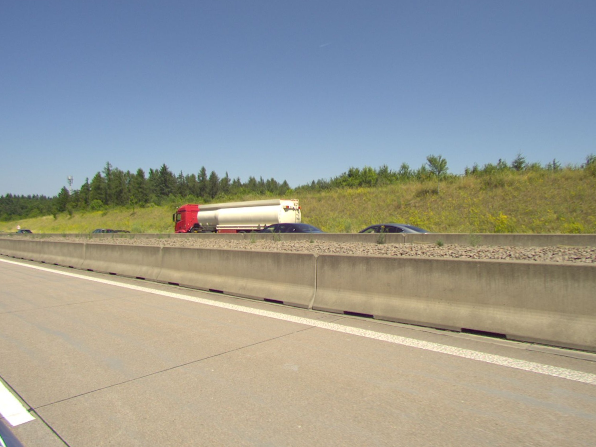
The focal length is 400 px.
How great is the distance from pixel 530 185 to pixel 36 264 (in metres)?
32.6

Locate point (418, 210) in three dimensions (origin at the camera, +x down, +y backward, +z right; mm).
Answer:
(-1084, -33913, 10422)

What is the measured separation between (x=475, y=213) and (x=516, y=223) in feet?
11.9

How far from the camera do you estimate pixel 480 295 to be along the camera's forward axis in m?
5.52

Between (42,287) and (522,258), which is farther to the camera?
(42,287)

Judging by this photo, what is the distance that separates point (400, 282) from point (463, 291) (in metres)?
0.98

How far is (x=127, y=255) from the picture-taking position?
42.9 feet

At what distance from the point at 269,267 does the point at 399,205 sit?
2896 centimetres

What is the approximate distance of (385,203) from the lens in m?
36.9

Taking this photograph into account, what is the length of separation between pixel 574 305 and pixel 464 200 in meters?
29.2

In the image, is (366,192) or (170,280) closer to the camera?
(170,280)

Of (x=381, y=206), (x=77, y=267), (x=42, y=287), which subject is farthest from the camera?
(x=381, y=206)

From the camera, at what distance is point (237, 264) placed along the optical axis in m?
9.07

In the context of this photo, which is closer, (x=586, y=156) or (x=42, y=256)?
(x=42, y=256)

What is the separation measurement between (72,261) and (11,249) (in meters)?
11.4

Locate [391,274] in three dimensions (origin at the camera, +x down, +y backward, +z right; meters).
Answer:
(0.80, -6.45, 1.53)

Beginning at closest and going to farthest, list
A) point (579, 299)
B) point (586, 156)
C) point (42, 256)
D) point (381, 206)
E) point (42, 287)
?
point (579, 299), point (42, 287), point (42, 256), point (381, 206), point (586, 156)

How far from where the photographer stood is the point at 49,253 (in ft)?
61.5

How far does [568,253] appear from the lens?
247 inches

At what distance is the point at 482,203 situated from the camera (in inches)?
1207

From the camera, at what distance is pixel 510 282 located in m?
5.35

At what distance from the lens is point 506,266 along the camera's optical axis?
17.7ft

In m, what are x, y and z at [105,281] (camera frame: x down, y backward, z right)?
(1.72, -11.99, -5.79)
